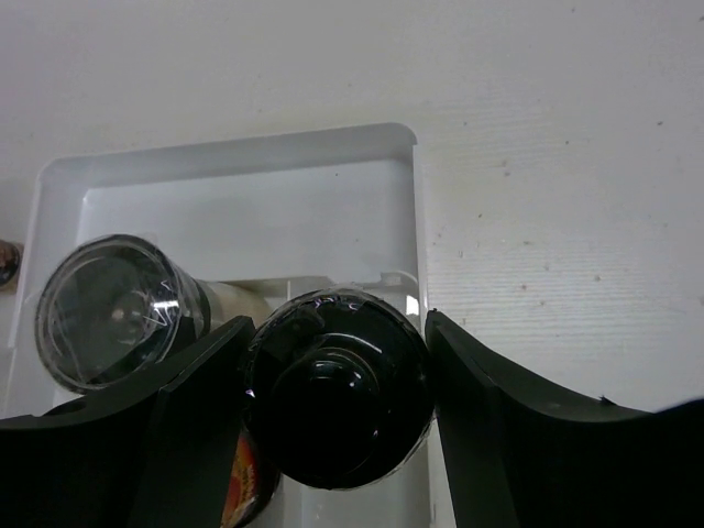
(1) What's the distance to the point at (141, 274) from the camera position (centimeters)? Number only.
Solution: 16.5
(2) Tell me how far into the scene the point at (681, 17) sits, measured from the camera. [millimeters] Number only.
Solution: 304
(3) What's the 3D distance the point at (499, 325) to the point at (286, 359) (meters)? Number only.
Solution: 0.193
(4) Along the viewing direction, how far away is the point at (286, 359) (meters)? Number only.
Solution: 0.114
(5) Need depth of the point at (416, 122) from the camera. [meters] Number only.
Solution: 0.315
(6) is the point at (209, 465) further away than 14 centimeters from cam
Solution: no
